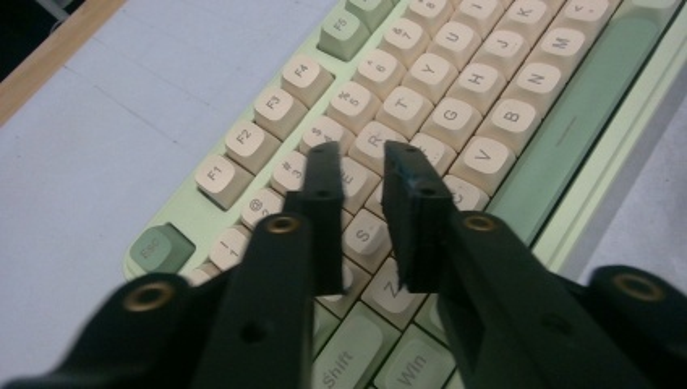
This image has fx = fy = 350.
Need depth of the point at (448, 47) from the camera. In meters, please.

From where the picture was taken, the point at (448, 47) is about 0.159 m away.

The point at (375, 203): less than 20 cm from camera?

yes

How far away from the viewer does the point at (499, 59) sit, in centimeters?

The point at (499, 59) has a depth from the camera of 14.8 cm.

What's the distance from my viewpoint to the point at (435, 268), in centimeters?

In camera coordinates, the point at (435, 268) has a depth of 8.7 cm.

